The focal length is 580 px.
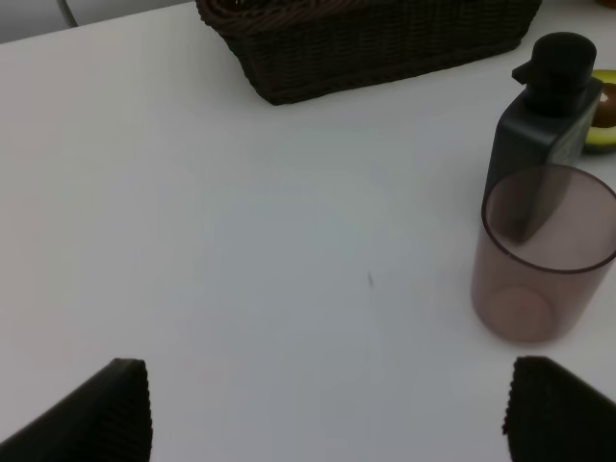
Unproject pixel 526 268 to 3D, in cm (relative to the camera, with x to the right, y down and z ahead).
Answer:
(10.7, 2.0, 28.8)

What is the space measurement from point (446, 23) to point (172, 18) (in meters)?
0.274

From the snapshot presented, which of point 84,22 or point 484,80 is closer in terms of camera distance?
point 484,80

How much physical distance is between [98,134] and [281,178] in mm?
167

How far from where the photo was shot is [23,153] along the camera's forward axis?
0.491 metres

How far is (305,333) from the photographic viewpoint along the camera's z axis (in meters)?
0.378

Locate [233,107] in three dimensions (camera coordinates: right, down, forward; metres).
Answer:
(-0.064, -0.105, 0.508)

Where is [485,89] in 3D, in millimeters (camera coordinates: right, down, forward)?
(151, -117, 499)

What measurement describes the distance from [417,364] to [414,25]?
0.888 feet

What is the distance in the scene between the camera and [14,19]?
60.8 centimetres

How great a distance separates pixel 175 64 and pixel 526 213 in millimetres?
350

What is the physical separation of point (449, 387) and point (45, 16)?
54.0 centimetres

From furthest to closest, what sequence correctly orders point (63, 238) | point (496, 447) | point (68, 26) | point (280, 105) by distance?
1. point (68, 26)
2. point (280, 105)
3. point (63, 238)
4. point (496, 447)

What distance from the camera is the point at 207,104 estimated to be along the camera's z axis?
20.15 inches

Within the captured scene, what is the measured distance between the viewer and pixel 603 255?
302 mm

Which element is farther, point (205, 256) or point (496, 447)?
point (205, 256)

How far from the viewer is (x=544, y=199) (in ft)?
1.105

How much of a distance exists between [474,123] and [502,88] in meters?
0.050

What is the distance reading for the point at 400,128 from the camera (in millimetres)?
480

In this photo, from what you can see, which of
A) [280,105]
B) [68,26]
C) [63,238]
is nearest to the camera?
[63,238]

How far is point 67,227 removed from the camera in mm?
442

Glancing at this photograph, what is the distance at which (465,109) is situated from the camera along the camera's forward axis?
19.18 inches
